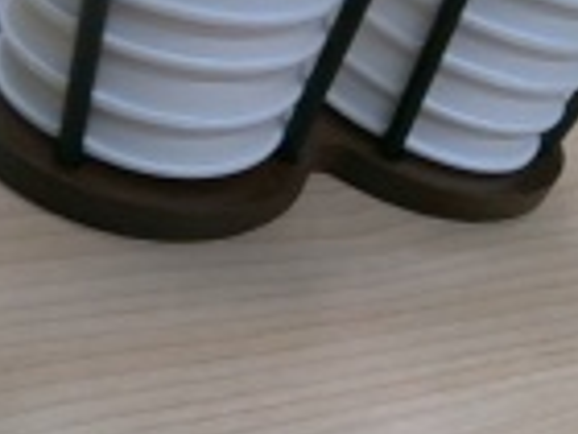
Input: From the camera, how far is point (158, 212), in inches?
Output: Looks like 8.7in.
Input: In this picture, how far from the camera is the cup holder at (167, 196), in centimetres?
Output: About 22.4cm from the camera.
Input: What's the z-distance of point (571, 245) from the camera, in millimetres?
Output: It's 296mm away.
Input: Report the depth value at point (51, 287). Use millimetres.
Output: 203mm or so.
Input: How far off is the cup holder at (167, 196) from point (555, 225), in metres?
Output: Approximately 0.139m.
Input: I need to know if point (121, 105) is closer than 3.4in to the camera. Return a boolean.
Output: False
